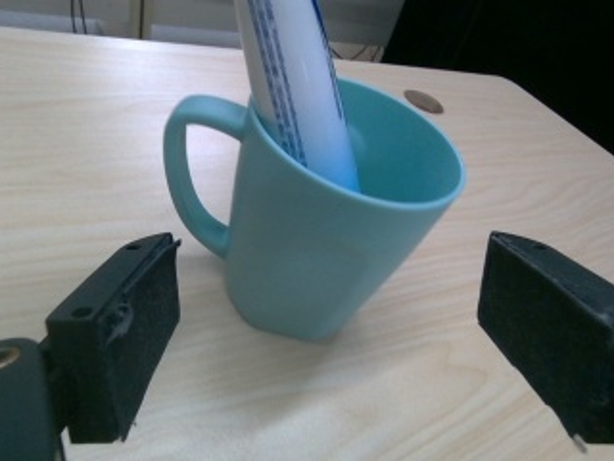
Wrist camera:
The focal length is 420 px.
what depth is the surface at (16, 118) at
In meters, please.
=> 0.249
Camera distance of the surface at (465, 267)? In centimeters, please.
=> 29.0
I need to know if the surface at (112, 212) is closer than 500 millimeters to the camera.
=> Yep.
